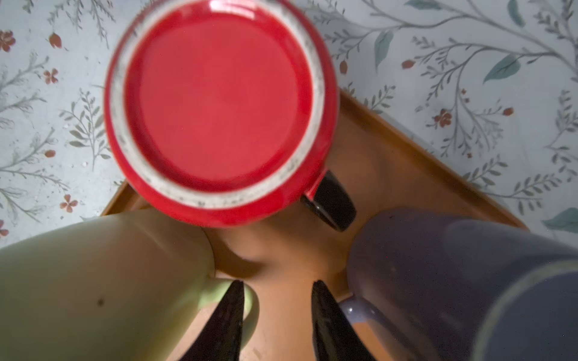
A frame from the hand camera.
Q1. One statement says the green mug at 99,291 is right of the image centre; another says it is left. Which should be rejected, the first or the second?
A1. The first

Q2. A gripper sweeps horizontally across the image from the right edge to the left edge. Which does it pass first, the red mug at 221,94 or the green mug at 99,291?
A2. The red mug

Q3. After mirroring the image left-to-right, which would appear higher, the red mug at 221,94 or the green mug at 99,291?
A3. The red mug

